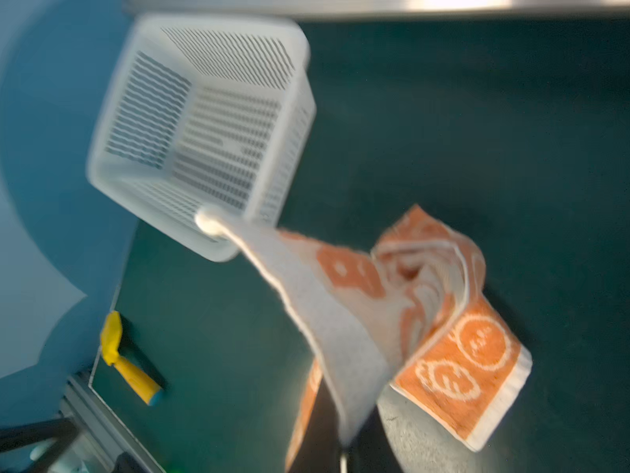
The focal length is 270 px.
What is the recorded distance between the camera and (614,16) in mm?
229

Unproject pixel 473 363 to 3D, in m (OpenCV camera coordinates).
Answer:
(0.160, 0.119, 0.260)

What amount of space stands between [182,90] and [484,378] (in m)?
0.612

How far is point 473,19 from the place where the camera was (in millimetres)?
293

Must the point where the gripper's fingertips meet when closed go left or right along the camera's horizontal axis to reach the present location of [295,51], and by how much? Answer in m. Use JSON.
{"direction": "left", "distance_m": 0.028}

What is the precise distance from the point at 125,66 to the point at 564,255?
2.084 ft

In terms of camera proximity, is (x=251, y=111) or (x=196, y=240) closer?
(x=196, y=240)

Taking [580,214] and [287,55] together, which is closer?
[580,214]

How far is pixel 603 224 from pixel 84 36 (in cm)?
74.1

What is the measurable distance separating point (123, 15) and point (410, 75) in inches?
19.87

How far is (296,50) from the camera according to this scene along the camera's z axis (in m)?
0.293

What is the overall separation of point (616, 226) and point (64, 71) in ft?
2.475

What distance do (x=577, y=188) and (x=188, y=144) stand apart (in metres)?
0.578

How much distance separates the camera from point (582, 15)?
24.1cm

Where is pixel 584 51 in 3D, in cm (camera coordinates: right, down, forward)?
(27.8, -17.9, 24.1)

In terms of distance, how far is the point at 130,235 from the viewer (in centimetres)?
58.1

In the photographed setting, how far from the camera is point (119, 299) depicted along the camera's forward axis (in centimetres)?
57.5

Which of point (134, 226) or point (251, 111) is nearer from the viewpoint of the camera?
point (251, 111)

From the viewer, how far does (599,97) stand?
0.233 metres

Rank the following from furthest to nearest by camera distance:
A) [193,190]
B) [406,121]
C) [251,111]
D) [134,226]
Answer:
[134,226]
[193,190]
[251,111]
[406,121]

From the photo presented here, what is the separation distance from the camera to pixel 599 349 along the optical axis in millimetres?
225

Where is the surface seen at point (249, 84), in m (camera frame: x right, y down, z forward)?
(-0.109, -0.241, 0.447)

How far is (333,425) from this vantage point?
0.066 metres

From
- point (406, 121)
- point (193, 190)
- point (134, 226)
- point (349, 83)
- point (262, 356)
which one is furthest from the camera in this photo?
point (134, 226)

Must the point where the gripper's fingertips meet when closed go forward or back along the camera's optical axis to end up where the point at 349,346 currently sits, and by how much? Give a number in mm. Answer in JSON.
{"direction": "back", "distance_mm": 21}

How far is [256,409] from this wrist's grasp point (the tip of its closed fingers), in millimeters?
363

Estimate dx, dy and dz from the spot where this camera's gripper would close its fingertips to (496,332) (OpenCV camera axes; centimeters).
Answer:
(17.2, 4.2, 15.4)
